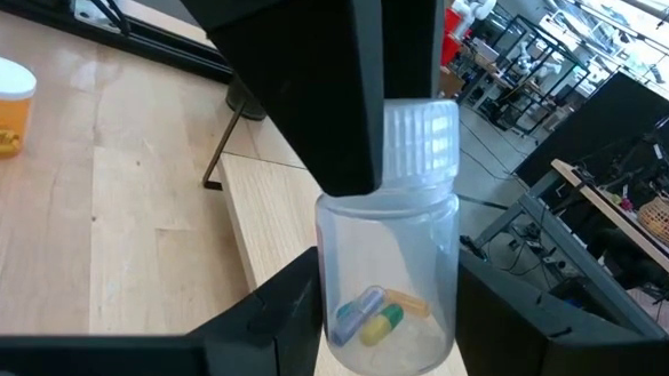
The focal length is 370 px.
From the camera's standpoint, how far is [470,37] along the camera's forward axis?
3465 millimetres

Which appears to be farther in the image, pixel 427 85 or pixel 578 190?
pixel 578 190

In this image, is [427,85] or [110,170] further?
[110,170]

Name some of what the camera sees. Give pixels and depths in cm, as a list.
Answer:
- shelf [278,222]: 34.8 cm

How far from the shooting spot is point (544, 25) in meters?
4.66

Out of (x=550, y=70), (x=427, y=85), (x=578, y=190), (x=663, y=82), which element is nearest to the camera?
(x=427, y=85)

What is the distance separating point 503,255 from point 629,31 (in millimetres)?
3410

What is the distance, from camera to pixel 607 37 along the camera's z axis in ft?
14.15

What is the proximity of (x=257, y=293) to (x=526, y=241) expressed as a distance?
281.7 centimetres

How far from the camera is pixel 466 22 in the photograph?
2.91 meters

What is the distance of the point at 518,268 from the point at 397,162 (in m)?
2.99

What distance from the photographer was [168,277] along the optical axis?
299 mm

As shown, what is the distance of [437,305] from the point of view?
0.279 ft

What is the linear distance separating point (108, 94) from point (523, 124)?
5353mm

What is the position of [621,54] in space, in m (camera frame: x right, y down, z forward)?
(3.355, -1.563, 4.197)

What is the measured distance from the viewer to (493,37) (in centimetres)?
469.3

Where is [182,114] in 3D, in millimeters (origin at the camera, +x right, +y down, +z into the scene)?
(-190, -91, 468)

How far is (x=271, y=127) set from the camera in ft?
1.86
